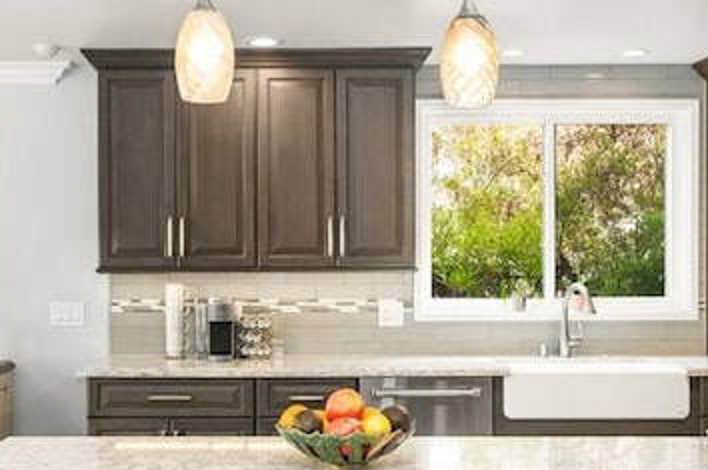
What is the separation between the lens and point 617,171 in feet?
16.5

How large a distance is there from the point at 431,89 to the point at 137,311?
1.76 meters

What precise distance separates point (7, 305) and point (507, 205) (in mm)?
2471

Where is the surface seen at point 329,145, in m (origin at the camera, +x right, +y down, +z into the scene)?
(-0.11, -0.40, 4.44)

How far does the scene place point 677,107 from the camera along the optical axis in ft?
16.3

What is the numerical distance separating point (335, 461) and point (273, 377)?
6.76ft

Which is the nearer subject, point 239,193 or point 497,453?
point 497,453

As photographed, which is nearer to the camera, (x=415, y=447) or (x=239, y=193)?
(x=415, y=447)

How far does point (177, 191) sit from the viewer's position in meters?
4.39

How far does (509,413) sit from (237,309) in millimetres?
1322

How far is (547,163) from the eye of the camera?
4.97 meters

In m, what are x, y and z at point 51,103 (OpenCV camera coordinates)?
(-1.46, -0.64, 4.74)

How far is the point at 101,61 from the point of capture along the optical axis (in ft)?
14.3

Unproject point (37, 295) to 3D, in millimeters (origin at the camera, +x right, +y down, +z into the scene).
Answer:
(-1521, 286, 4691)

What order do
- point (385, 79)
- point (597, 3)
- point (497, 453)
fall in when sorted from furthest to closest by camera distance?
point (385, 79) > point (597, 3) > point (497, 453)

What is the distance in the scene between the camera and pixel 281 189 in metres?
4.43

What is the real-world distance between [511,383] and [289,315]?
44.9 inches

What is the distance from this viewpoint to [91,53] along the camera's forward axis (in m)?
4.33

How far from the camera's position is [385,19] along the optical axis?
3949mm

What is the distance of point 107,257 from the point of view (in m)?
4.37

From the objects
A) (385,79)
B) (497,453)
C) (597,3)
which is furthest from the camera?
(385,79)

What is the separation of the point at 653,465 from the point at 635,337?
9.35 feet

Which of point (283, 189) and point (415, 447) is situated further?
point (283, 189)
